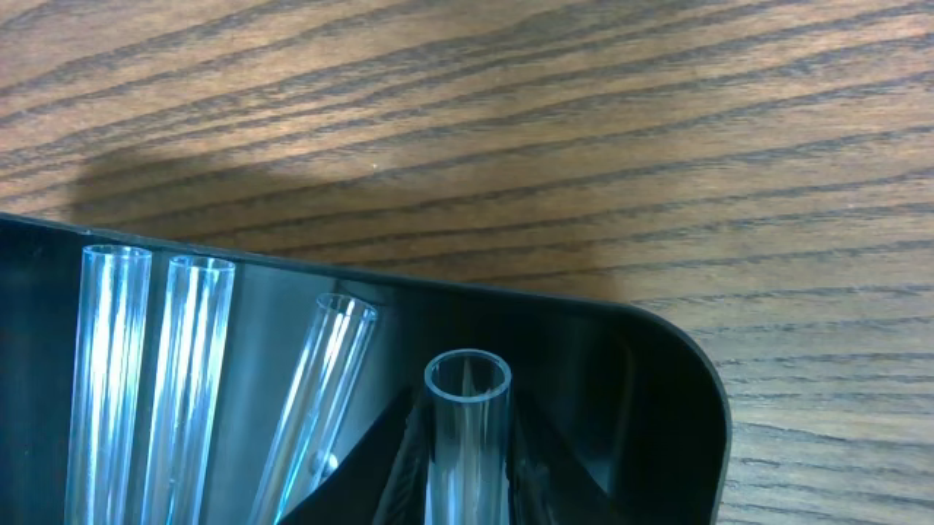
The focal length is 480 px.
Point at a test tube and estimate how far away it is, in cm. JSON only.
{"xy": [296, 468], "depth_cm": 14.4}
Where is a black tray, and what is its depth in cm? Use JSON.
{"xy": [618, 374], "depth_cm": 12.7}
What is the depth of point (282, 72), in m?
0.140
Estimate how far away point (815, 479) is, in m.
0.122
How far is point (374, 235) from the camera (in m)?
0.137
